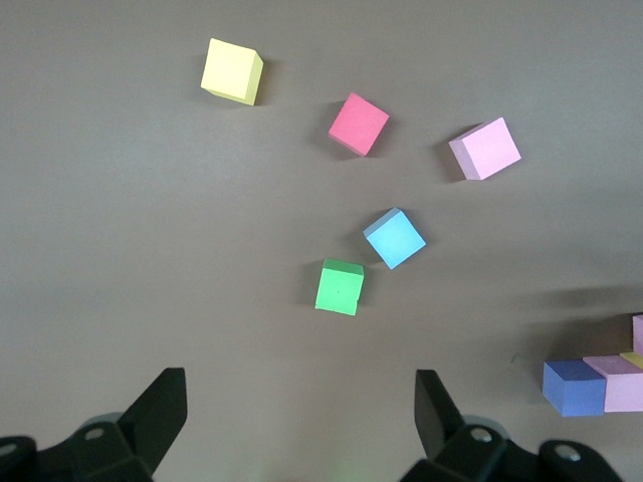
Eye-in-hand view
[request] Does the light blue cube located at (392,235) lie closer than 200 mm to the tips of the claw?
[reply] No.
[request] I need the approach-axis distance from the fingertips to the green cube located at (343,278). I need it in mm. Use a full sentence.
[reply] In the pointing direction, the distance still to close between the jaws and the green cube located at (343,278) is 389 mm.
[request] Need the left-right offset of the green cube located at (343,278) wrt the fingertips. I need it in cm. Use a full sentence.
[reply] Taken left-right from the claw, the green cube located at (343,278) is located 3.6 cm right.
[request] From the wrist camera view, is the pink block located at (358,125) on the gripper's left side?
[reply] No.
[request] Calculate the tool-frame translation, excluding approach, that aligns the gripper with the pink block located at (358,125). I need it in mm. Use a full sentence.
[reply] The in-plane displacement from the gripper axis to the pink block located at (358,125) amounts to 54 mm right and 190 mm up.
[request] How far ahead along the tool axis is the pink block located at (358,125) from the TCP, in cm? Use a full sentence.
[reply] For the fingertips to be even with the pink block located at (358,125), the arm must advance 36.9 cm.
